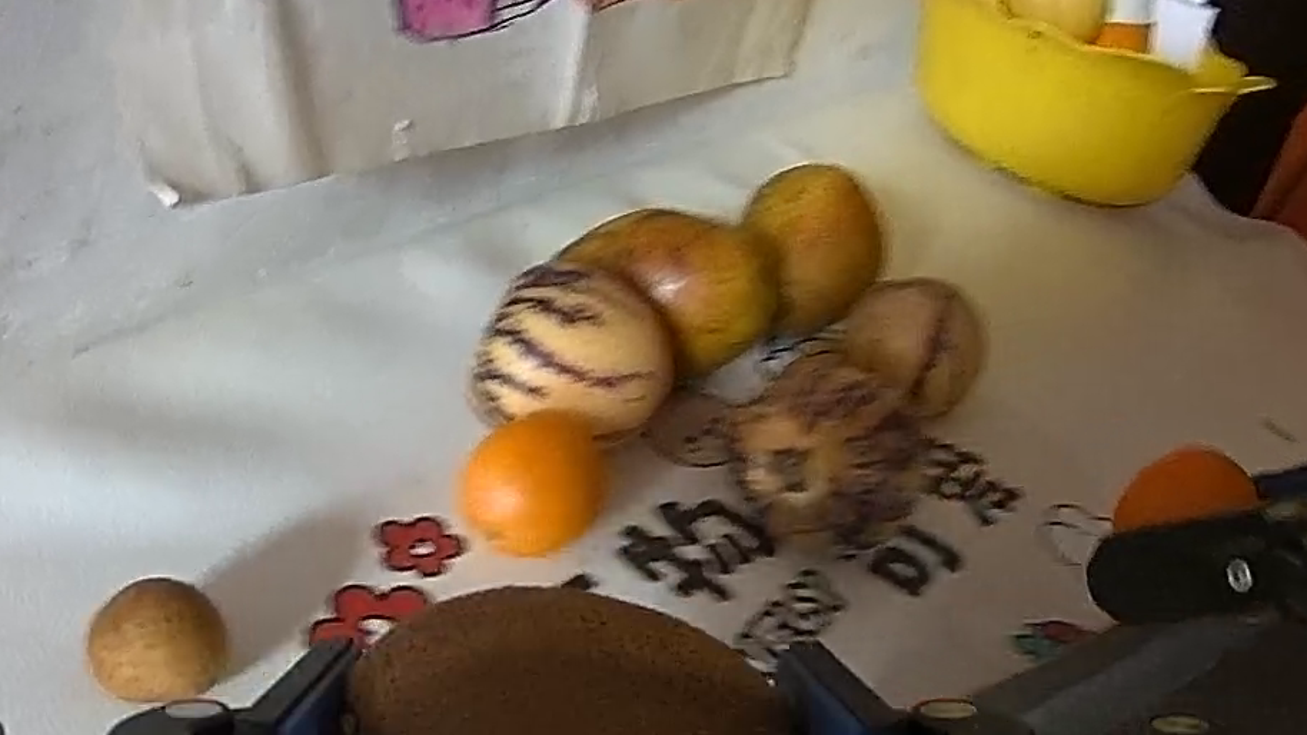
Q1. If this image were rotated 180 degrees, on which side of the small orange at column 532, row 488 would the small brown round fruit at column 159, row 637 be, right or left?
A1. right

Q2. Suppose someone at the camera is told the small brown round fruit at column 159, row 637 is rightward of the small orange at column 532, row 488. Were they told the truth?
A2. no

